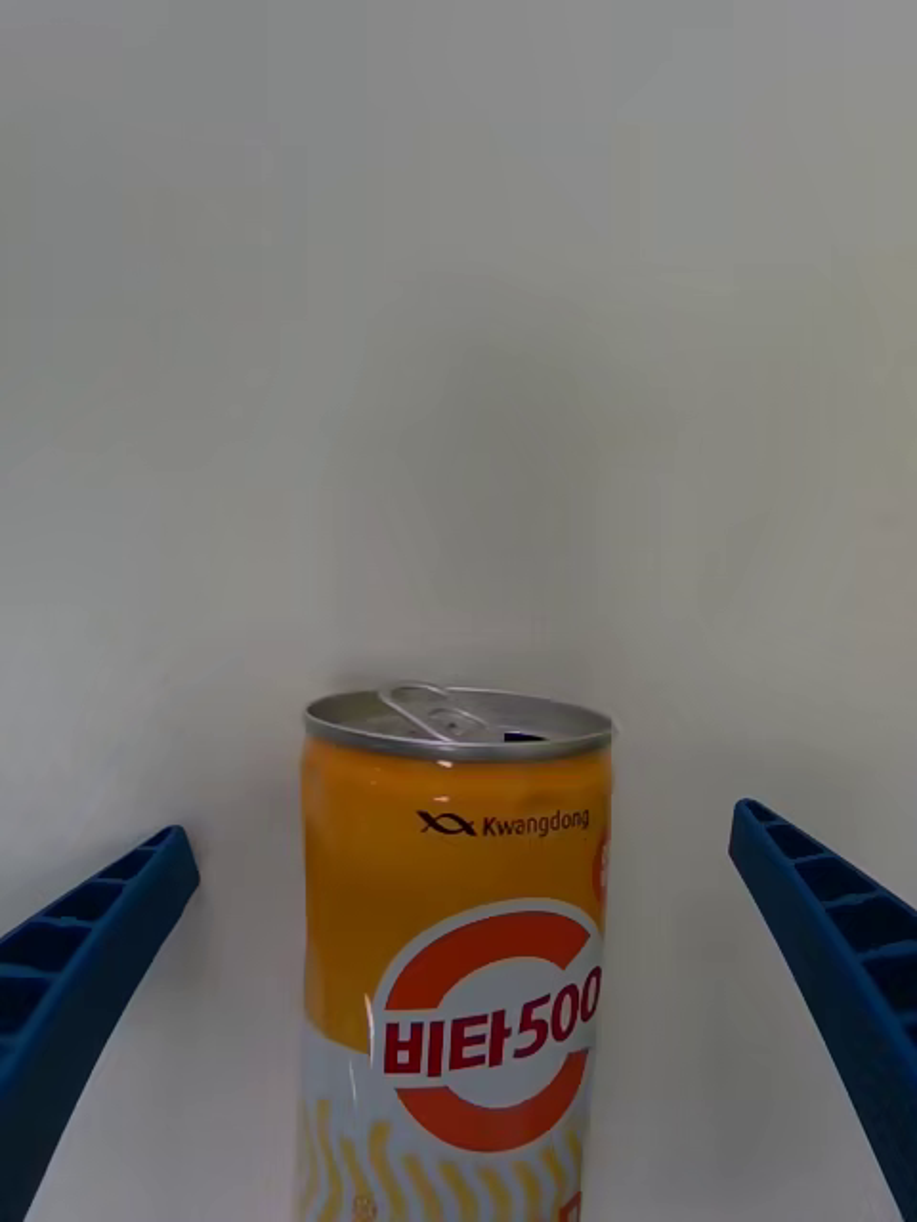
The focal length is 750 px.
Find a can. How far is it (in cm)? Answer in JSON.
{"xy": [457, 884], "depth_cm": 10.0}
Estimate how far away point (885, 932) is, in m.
0.115
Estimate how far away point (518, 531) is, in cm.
15.6
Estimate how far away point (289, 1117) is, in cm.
14.9
